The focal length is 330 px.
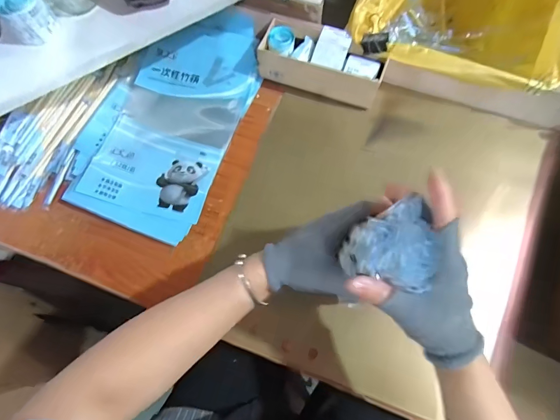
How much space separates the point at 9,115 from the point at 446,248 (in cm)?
61.8

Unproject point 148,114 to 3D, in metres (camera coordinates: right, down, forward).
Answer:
(-0.231, -0.168, 0.572)

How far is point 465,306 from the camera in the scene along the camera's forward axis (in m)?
0.277

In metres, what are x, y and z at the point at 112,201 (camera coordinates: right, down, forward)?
(-0.259, -0.014, 0.505)

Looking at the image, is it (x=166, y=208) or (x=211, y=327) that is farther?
(x=166, y=208)

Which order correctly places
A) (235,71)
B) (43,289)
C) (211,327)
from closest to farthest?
(211,327), (235,71), (43,289)

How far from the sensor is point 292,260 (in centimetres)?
32.9

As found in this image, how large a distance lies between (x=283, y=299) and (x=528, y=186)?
42.6cm

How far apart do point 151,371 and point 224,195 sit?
0.983 ft

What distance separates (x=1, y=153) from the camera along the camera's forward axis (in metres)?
0.506

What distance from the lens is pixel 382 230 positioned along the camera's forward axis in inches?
11.06

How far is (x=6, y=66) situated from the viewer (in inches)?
18.88

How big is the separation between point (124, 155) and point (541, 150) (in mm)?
670

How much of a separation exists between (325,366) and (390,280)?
0.749ft

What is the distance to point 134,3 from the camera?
0.483 metres

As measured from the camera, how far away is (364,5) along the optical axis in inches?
20.64

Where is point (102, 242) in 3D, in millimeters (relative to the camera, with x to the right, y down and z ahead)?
(-278, 50, 510)

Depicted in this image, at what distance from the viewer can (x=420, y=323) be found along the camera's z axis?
0.887 feet

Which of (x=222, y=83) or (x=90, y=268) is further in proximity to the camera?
(x=222, y=83)

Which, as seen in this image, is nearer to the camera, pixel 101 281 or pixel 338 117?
pixel 101 281

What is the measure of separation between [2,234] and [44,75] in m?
0.253

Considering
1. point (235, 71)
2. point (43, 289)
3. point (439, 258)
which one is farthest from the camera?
point (43, 289)

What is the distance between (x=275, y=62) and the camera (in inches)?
21.55
